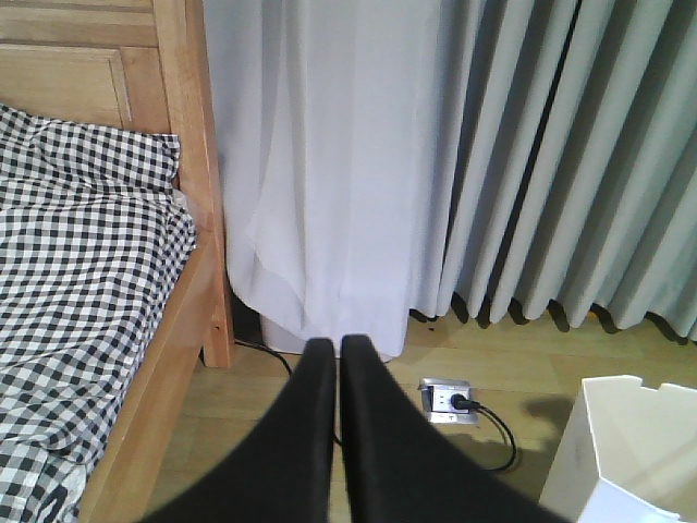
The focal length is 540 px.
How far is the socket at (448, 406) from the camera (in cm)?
121.5
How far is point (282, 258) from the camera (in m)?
1.155
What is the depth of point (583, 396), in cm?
71.7
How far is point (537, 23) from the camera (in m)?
1.050
